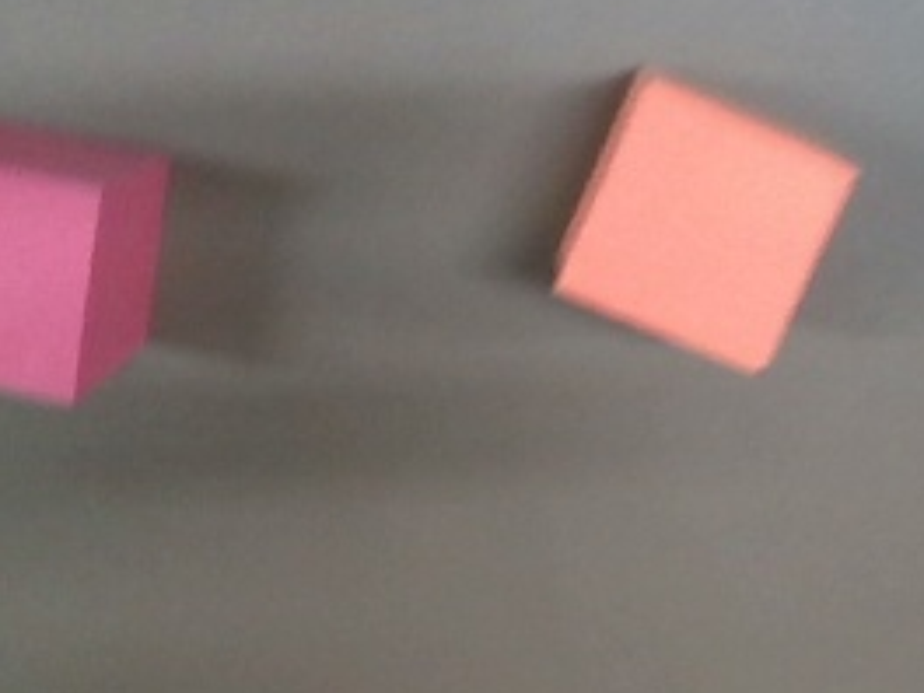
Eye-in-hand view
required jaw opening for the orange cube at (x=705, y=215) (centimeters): 6.1
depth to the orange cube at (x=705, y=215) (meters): 0.346
